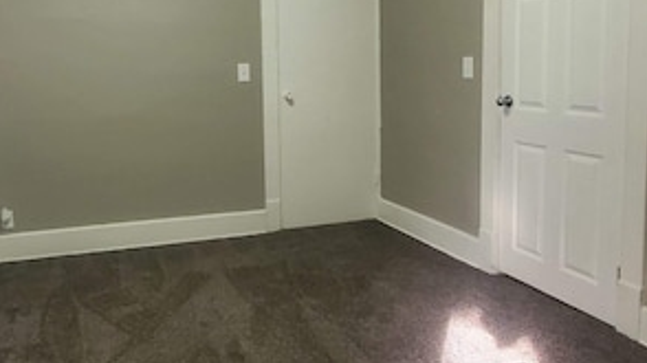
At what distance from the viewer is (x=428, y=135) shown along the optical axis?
3470mm

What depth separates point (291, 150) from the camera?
3670mm

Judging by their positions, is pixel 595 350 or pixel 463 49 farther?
pixel 463 49

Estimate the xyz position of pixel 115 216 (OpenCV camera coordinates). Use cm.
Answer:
(-143, 23, 321)

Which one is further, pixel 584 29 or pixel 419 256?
pixel 419 256

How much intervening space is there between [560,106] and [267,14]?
184 centimetres

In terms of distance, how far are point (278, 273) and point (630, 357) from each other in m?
1.59

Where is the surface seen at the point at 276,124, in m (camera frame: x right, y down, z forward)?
(-0.37, -0.43, 3.55)

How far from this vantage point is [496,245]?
313 centimetres

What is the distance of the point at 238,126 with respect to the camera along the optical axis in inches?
136

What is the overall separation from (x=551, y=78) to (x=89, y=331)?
8.32 feet

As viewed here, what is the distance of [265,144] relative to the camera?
3561 mm

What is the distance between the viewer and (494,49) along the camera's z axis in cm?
288

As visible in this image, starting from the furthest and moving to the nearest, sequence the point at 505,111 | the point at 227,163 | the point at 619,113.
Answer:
1. the point at 227,163
2. the point at 505,111
3. the point at 619,113

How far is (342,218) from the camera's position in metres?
3.96

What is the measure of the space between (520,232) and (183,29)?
2.34 metres

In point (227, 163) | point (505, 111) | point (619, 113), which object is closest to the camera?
point (619, 113)

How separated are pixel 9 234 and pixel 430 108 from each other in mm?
2843

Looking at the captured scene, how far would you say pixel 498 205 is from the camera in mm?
3060

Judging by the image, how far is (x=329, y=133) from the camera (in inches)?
149

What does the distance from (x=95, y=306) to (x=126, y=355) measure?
1.65 feet

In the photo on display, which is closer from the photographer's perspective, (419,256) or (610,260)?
(610,260)

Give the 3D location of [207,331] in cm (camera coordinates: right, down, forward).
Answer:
(-56, 67, 236)
